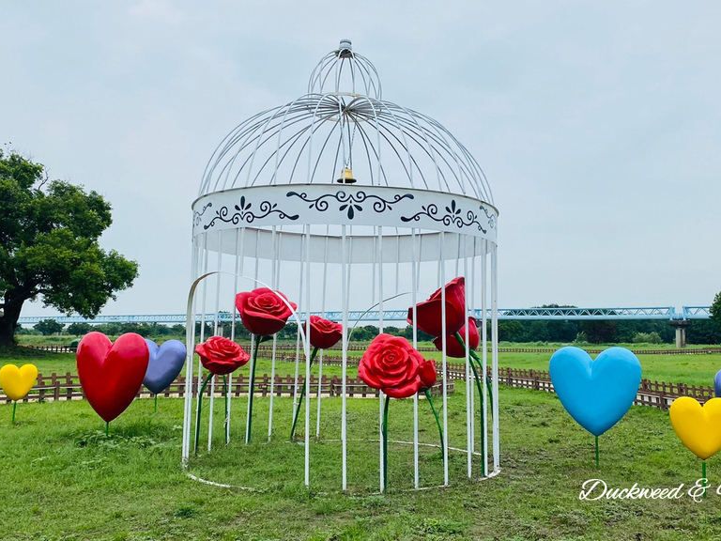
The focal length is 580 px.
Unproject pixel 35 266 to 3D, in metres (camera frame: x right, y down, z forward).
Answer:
(-14.81, -0.19, 27.45)

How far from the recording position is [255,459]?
8638mm

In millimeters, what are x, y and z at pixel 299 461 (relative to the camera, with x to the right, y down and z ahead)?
(-868, 2765, 8502)

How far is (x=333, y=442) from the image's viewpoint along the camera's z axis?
10163 millimetres

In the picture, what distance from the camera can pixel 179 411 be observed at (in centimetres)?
1461

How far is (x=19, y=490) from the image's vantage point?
725 centimetres

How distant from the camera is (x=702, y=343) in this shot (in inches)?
2513

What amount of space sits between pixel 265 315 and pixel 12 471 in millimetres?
3891

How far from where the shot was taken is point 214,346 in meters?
8.95

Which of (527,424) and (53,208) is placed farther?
(53,208)

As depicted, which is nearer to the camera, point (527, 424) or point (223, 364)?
point (223, 364)

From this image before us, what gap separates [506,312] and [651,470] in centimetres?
5376

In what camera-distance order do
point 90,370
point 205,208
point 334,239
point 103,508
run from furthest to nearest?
1. point 334,239
2. point 90,370
3. point 205,208
4. point 103,508

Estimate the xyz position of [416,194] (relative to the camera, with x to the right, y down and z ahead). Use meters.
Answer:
(0.71, -0.95, 7.33)

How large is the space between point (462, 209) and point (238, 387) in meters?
12.7

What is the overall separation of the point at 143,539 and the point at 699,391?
13315 millimetres

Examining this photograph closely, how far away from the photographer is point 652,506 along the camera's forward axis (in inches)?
251

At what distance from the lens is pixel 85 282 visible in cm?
2882

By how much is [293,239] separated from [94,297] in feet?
71.7

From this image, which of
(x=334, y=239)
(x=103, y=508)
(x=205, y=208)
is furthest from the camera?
(x=334, y=239)

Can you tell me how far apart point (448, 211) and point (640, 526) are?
4.13m

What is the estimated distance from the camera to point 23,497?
6.97m

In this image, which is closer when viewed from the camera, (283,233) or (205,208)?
(205,208)
